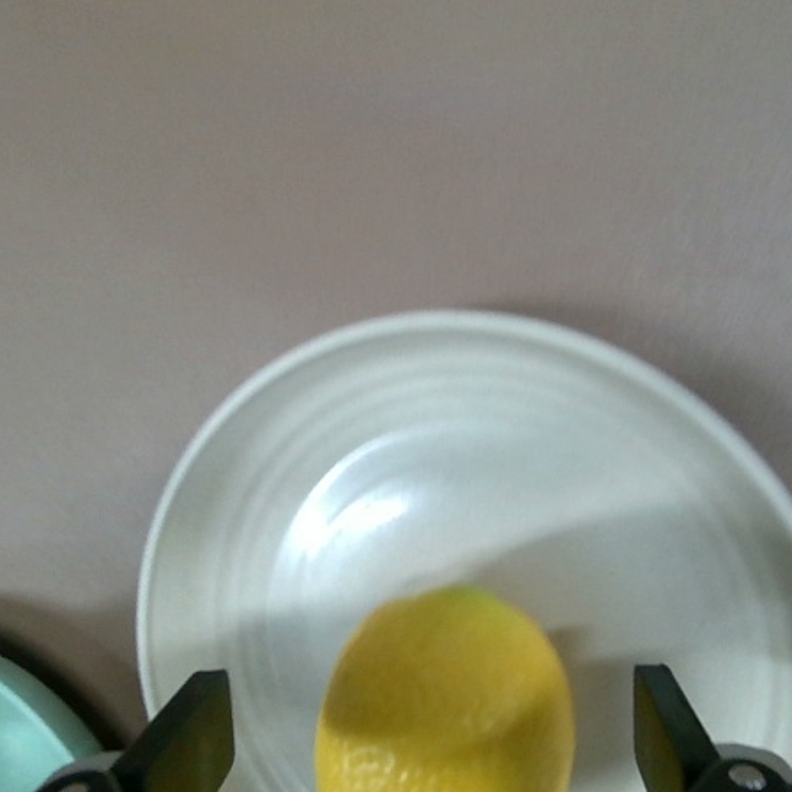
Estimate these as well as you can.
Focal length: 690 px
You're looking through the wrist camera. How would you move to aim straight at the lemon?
right: 0.1 inches, down: 0.2 inches
